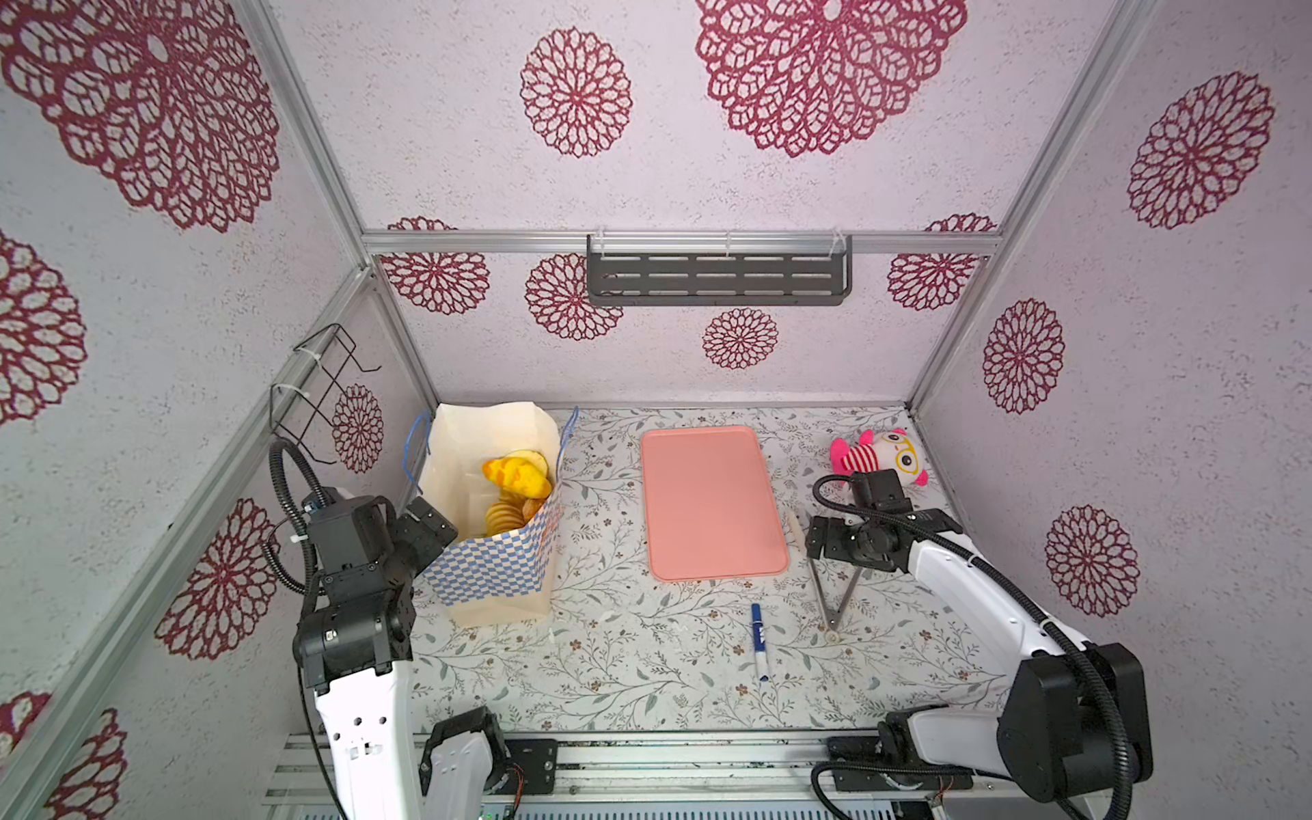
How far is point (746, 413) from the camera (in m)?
1.24
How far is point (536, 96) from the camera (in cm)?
78.6
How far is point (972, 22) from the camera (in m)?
0.72
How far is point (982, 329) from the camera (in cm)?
105.0
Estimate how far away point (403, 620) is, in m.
0.46
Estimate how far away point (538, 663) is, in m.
0.86
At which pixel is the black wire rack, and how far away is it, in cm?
(328, 356), 82.9 cm
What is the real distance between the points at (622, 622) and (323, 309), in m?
0.75
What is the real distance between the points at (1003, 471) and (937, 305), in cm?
37.1
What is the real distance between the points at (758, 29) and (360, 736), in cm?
96.5
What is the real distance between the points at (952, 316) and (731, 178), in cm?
57.7
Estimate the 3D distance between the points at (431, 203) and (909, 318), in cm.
98.7
